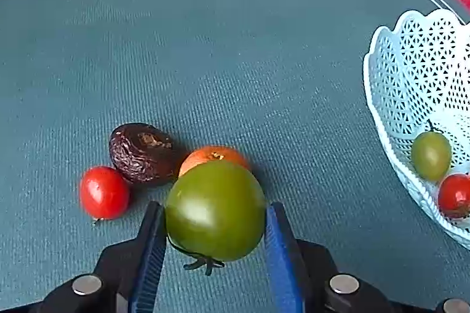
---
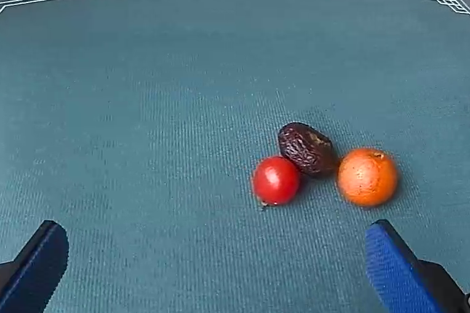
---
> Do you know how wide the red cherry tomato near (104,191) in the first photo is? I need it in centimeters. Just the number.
2.9
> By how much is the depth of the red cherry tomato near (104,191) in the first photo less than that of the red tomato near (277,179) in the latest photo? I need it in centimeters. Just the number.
2.9
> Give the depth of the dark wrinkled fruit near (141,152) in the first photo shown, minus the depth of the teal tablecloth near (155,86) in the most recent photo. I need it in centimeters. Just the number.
-9.9
